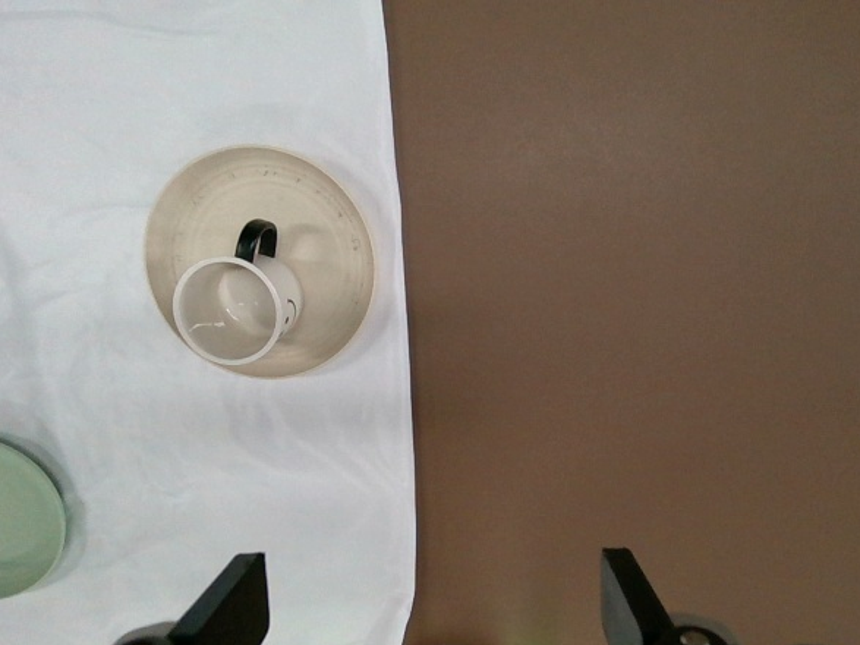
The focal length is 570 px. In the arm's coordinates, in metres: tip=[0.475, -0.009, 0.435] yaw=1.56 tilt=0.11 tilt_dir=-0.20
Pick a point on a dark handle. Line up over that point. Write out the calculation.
Dark handle: at (258, 235)
Spot straight below the gripper: (465, 320)
Error right in the image ≈ -0.181 m
Error up in the image ≈ 0.091 m
Image right, in the arm's axes = (cos(yaw), sin(yaw)) = (cos(1.56), sin(1.56)) = (0.011, 1.000)
Image up, in the arm's axes = (-sin(yaw), cos(yaw)) = (-1.000, 0.011)
Move = error right × image right + error up × image up = -0.181 × (0.011, 1.000) + 0.091 × (-1.000, 0.011) = (-0.093, -0.180) m
Goal = tip + move = (0.475, -0.009) + (-0.093, -0.180) = (0.382, -0.189) m
Distance to move = √((-0.093)² + (-0.180)²) = 0.203 m
Lined up before moving (within 0.02 m)? 0.203 ≥ 0.02, so no
